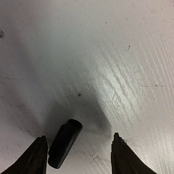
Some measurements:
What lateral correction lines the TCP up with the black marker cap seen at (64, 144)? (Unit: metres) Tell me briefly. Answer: 0.01 m to the left or so.
